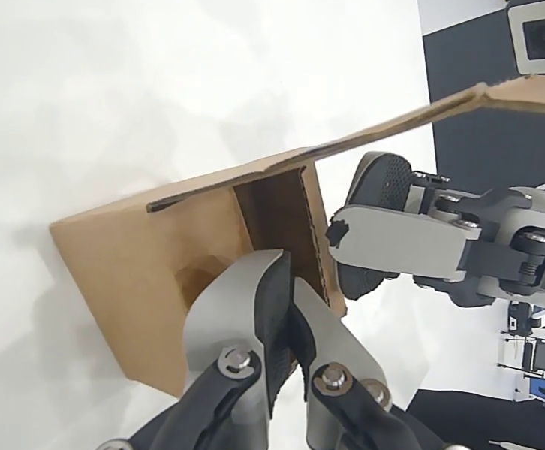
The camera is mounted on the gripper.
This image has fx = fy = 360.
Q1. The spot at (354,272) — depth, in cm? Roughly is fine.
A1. Its depth is about 15 centimetres.

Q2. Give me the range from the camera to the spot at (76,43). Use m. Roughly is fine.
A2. I'd say 0.17 metres.

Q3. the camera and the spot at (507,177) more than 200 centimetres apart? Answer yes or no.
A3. No.

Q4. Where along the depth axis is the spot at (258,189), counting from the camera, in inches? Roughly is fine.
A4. Somewhere near 6 inches.

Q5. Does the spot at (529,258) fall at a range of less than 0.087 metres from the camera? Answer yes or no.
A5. No.

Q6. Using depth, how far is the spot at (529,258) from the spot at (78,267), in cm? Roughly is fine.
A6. Looks like 18 centimetres.

